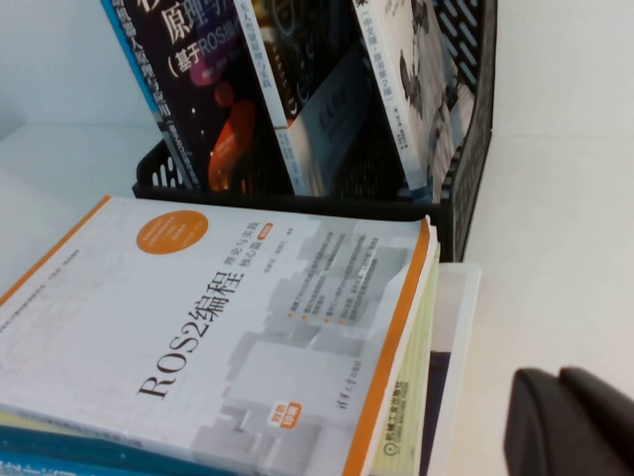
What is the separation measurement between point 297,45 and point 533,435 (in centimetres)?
40.9

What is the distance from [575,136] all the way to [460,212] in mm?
242

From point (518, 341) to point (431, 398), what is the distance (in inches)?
4.52

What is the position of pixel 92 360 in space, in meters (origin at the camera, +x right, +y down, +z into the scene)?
(-0.123, 0.060, 0.334)

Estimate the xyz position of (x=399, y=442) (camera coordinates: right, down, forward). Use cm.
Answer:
(4.1, 9.2, 28.9)

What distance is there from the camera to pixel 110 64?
719mm

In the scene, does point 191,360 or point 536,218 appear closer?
point 191,360

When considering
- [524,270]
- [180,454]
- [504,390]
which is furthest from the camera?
[524,270]

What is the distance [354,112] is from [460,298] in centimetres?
25.1

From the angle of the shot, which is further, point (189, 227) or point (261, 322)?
point (189, 227)

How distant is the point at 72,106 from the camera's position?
779 mm

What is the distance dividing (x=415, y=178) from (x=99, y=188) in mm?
337

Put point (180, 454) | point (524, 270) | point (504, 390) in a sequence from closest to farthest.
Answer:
point (180, 454) < point (504, 390) < point (524, 270)

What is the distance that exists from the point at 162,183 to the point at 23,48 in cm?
37.9

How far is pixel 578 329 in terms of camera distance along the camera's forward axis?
417mm

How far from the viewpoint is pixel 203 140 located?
47.8 centimetres

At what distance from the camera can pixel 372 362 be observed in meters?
0.311

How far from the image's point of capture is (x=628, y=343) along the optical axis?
40.3 cm

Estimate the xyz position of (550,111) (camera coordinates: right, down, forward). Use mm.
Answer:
(230, -137, 592)

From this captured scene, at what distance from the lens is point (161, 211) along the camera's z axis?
0.442 m

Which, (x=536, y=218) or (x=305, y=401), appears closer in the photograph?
(x=305, y=401)

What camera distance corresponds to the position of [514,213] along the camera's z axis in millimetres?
522

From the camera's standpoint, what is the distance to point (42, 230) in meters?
0.577
